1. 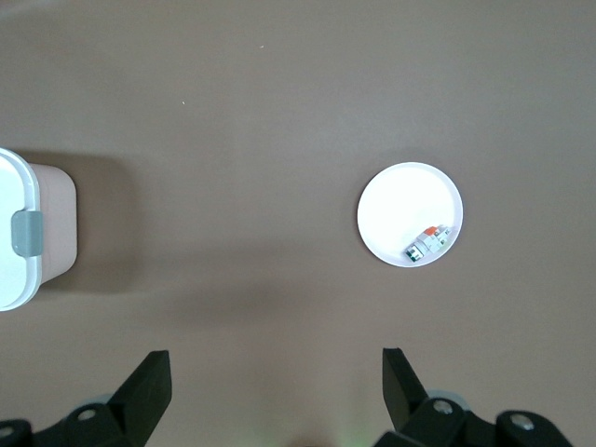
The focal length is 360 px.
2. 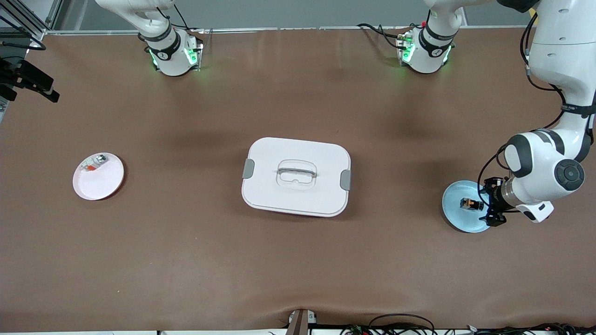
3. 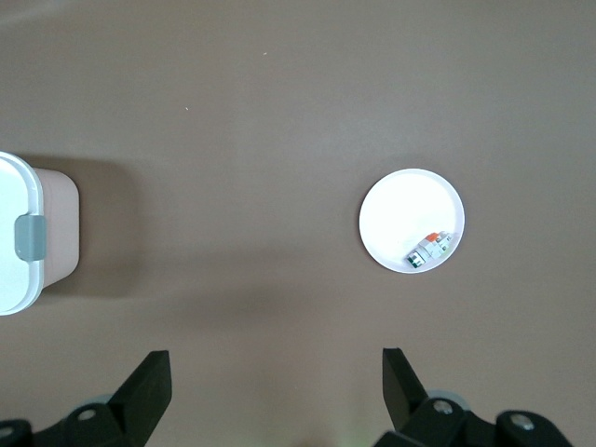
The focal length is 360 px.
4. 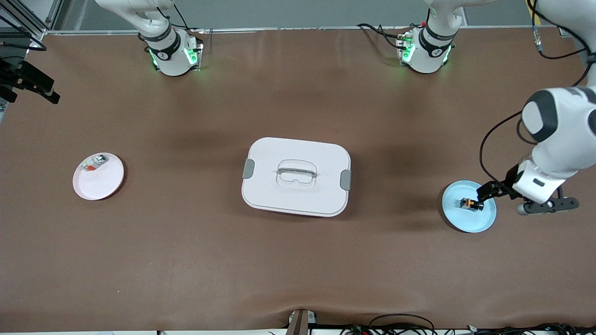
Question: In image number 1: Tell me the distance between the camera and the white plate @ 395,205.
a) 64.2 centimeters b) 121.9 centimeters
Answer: a

